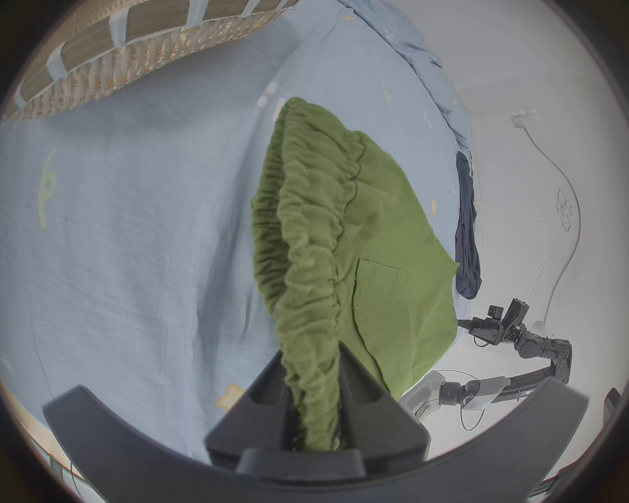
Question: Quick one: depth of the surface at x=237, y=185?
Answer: 101 mm

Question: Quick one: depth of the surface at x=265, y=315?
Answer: 117 mm

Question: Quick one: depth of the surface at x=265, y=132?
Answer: 107 mm

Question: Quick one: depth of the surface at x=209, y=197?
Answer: 91 mm

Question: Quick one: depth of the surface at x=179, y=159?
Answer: 78 mm

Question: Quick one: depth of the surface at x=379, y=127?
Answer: 188 mm

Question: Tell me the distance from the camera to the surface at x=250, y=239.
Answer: 109 mm

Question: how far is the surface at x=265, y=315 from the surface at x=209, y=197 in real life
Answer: 89 mm

